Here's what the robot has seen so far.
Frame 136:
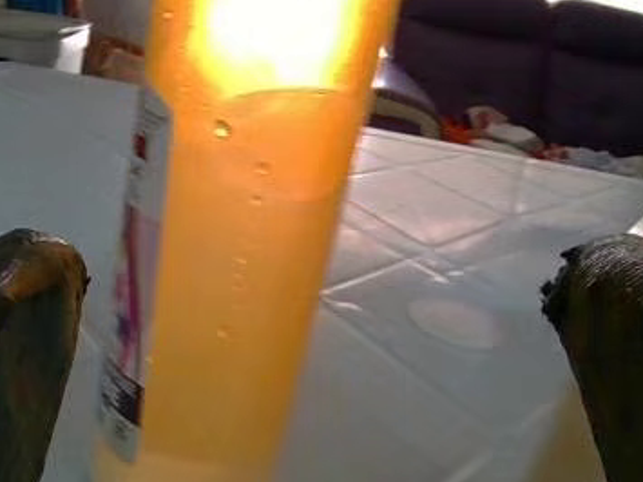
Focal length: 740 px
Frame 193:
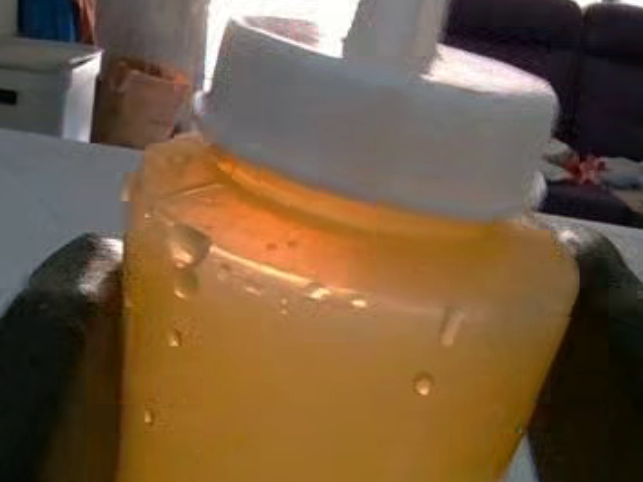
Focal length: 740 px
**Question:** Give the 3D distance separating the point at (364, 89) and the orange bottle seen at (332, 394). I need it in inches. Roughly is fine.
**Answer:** 1 inch.

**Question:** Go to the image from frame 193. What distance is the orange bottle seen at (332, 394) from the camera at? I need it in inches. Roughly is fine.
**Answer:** 3 inches.

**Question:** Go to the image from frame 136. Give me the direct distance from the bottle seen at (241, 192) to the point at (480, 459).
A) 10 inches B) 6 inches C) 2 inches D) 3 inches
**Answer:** B)

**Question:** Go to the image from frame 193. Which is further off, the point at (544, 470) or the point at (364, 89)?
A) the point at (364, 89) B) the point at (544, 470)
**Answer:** B)

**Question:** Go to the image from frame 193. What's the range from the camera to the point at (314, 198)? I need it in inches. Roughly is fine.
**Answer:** 3 inches.

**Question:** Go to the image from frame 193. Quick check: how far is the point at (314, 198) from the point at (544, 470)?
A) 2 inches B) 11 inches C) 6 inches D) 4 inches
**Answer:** A)

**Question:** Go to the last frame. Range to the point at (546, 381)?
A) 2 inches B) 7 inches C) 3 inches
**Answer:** C)

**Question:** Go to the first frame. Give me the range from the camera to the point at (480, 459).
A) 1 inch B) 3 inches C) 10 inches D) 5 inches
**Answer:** C)

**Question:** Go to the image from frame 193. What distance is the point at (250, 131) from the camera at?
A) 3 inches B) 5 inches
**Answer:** A)

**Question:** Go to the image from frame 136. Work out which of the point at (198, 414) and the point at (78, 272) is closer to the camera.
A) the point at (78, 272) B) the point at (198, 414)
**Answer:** A)

